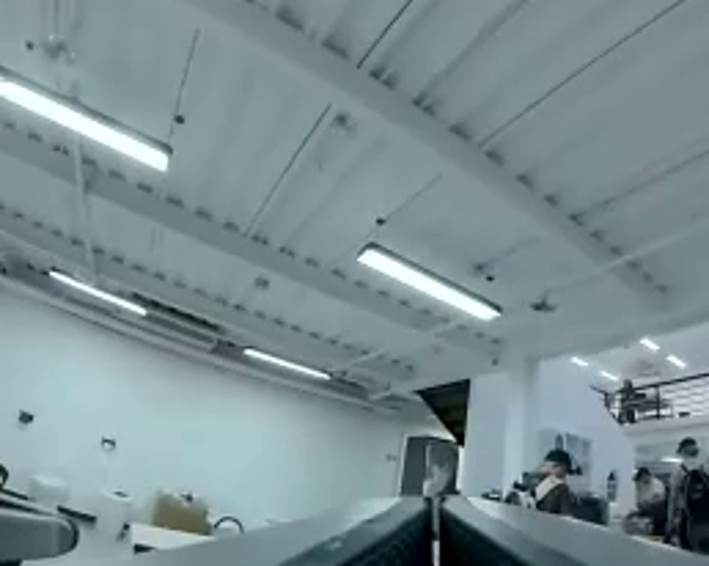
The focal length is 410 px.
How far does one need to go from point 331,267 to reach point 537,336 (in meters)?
1.97

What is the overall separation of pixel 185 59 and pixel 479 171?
1.57m

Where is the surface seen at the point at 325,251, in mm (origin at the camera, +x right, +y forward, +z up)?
(-222, 3176, 240)

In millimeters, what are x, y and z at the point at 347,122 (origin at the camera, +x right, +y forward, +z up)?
(-53, 2046, 812)

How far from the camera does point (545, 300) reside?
255.9cm

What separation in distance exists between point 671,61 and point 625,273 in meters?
1.52

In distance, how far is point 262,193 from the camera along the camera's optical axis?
2.75m

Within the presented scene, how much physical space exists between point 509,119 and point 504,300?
1.74 m

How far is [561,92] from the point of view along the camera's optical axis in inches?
60.43

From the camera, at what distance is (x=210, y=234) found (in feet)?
10.37

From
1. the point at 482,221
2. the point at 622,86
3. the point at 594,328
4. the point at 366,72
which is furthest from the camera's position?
the point at 594,328

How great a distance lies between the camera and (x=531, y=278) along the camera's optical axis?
2.78 meters

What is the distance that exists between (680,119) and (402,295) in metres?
2.48

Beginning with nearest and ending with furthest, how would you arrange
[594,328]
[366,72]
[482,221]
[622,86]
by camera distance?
[622,86] → [366,72] → [482,221] → [594,328]

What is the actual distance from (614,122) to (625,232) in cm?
86.1

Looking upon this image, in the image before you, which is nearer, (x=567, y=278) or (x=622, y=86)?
(x=622, y=86)

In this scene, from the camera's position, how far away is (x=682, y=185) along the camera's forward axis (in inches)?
66.63

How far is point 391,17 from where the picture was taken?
150.6cm

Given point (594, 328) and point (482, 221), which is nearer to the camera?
point (482, 221)

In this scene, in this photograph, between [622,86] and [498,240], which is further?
[498,240]

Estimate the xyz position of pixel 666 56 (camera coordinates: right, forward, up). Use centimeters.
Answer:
(118.0, 121.0, 92.6)

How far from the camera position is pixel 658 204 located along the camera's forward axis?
1871 millimetres

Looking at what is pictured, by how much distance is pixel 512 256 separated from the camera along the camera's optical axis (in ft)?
8.63
